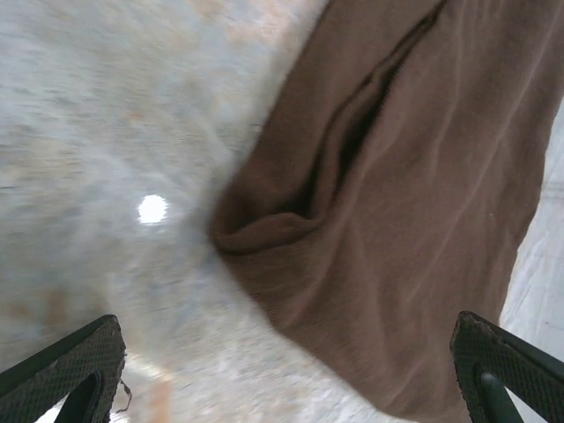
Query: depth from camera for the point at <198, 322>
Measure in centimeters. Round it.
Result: 12
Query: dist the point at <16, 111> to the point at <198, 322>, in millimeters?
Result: 79
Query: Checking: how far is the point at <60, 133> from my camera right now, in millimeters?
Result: 84
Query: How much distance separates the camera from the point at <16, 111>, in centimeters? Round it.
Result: 8
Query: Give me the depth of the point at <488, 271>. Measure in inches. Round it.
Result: 12
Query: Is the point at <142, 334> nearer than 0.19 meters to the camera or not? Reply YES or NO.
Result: YES
